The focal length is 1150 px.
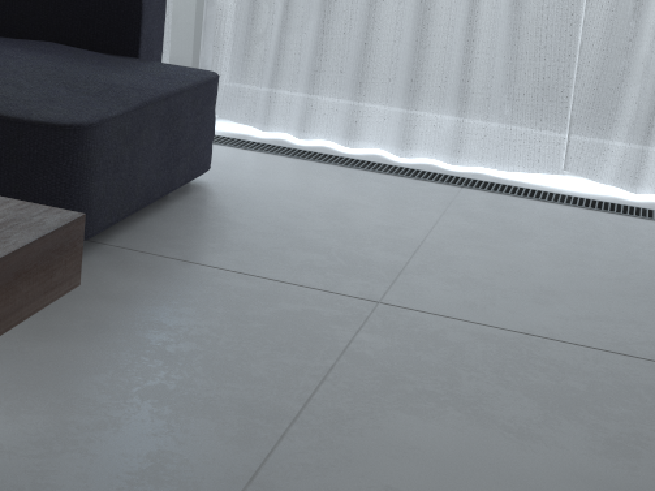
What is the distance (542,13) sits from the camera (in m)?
3.35

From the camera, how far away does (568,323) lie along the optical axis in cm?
236

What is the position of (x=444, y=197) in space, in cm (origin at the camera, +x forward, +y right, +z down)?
(318, 32, -13)

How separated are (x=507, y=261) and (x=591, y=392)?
2.24ft

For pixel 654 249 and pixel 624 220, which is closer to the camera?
pixel 654 249

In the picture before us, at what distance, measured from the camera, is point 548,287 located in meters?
2.56

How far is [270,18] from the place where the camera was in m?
3.57

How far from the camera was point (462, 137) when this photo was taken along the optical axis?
348 cm

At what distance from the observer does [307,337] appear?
2120mm

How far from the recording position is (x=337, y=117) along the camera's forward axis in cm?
360

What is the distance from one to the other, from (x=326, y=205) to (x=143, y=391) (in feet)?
4.01

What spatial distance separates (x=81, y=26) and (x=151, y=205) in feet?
2.05

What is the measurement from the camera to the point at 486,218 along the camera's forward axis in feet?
9.94

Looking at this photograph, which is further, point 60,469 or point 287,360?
point 287,360

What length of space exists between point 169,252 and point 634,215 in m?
1.38

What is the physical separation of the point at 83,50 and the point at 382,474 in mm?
1641

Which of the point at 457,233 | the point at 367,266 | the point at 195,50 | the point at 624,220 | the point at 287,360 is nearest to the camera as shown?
the point at 287,360

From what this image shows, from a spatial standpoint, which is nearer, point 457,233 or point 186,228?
point 186,228

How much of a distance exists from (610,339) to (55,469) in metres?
1.16

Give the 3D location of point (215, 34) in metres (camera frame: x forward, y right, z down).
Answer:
(3.61, -0.35, -0.67)

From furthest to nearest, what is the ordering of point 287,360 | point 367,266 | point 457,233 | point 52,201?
point 457,233 > point 367,266 > point 52,201 > point 287,360

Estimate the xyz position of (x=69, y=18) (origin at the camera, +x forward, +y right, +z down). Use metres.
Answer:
(3.08, -0.71, -0.62)

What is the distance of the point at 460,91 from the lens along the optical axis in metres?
3.44
